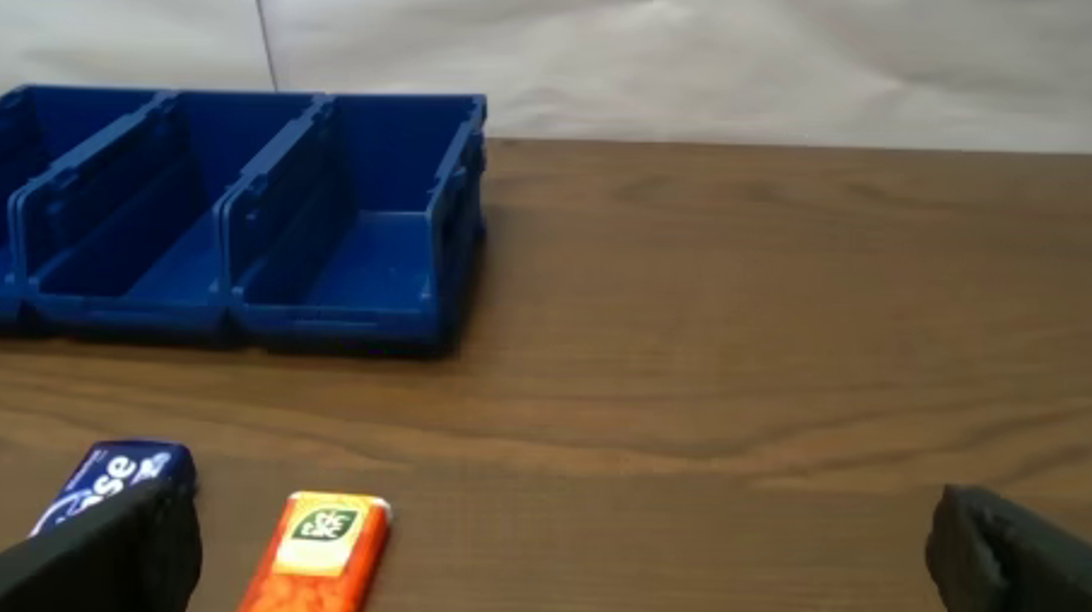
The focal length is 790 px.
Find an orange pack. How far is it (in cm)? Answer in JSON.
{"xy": [309, 577], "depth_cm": 26.0}
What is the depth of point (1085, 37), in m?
0.551
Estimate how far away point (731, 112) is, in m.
0.578
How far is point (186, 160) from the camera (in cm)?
47.7
